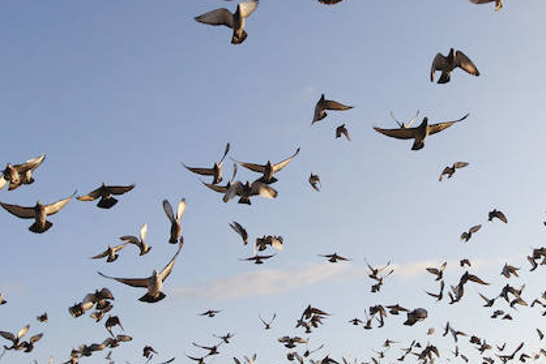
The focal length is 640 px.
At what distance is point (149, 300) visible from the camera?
32.1 feet

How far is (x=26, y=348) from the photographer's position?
13050mm

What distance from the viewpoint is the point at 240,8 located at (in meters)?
8.40

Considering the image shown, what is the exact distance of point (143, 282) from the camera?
32.1ft
